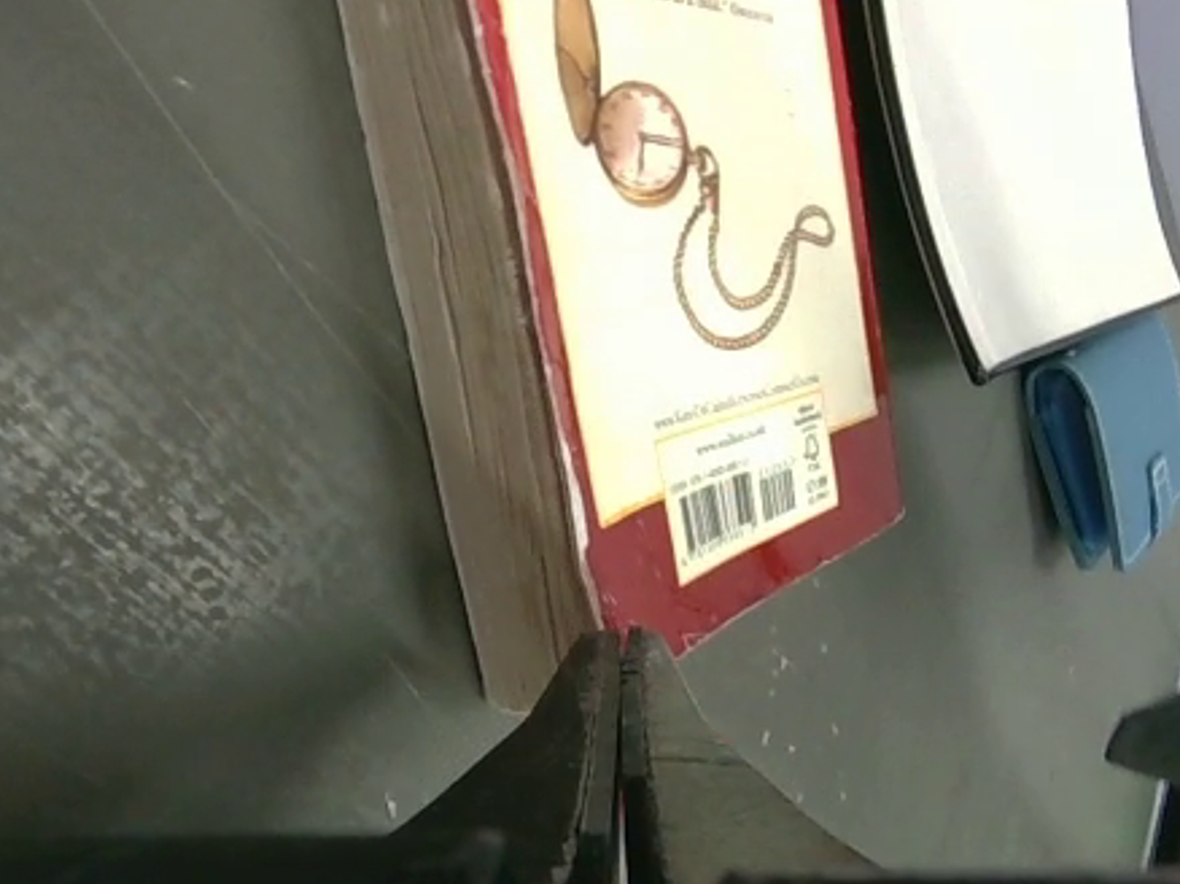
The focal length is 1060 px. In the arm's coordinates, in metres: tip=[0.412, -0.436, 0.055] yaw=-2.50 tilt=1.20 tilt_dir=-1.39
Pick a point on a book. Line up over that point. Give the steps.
Book: pixel (596, 66)
Where the gripper would land: (494, 659)
Offset right in the picture: about 0.005 m
Offset up in the picture: about 0.096 m
Picture right, in the arm's axes = (cos(yaw), sin(yaw)) = (cos(-2.50), sin(-2.50)) = (-0.801, -0.598)
Picture up, in the arm's axes = (-sin(yaw), cos(yaw)) = (0.598, -0.801)
Move = offset right * picture right + offset up * picture up = 0.005 * (-0.801, -0.598) + 0.096 * (0.598, -0.801) = (0.053, -0.080) m
Goal = tip + move = (0.412, -0.436) + (0.053, -0.080) = (0.465, -0.516) m
Length of the move = sqrt(0.053^2 + (-0.080)^2) = 0.096 m
Already lined up (within 0.02 m)? 0.096 >= 0.02, so no
